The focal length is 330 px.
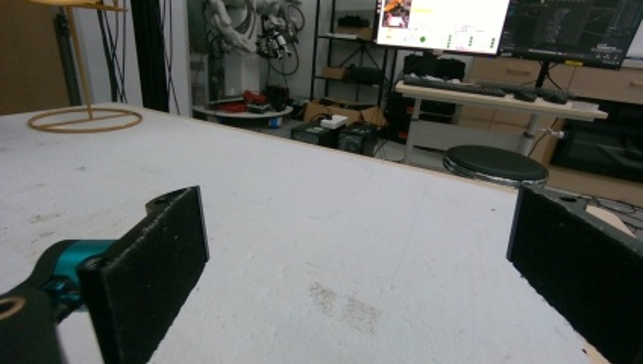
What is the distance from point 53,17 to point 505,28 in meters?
2.161

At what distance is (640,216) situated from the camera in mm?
1993

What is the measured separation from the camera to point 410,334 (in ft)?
0.651

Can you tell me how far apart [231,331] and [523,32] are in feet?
6.052

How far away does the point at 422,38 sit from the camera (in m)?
1.629

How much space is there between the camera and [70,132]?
1.600 ft

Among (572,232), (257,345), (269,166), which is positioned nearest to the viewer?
(572,232)

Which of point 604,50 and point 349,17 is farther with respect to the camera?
point 349,17

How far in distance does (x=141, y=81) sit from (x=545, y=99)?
1.707 m

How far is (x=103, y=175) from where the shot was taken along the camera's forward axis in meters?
0.365

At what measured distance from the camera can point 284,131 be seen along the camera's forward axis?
299.6cm

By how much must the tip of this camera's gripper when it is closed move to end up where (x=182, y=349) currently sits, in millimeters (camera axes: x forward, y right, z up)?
(64, -83, -84)

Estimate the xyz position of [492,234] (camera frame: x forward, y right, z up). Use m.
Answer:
(0.318, 0.166, -0.051)

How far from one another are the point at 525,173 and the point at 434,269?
901 millimetres

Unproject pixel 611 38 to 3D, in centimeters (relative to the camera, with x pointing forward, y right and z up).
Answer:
(137.8, 122.2, 60.0)

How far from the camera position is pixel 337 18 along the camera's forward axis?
3219 millimetres

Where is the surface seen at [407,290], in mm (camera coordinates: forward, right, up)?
(235, 61, -78)

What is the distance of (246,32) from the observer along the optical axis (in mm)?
2877

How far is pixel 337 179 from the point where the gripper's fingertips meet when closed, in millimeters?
299

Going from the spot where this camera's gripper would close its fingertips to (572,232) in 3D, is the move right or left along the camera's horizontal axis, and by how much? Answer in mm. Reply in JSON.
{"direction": "right", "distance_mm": 50}

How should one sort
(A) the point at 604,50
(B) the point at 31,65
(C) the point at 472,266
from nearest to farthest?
(C) the point at 472,266, (A) the point at 604,50, (B) the point at 31,65

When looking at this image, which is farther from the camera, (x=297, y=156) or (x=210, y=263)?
(x=297, y=156)

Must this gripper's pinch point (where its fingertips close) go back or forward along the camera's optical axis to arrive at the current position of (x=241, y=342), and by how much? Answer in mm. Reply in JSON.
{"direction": "forward", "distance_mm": 71}

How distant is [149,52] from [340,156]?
1.192m

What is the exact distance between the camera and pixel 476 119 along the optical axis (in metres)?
2.279

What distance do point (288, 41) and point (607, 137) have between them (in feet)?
8.460

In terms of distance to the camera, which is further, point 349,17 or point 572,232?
point 349,17
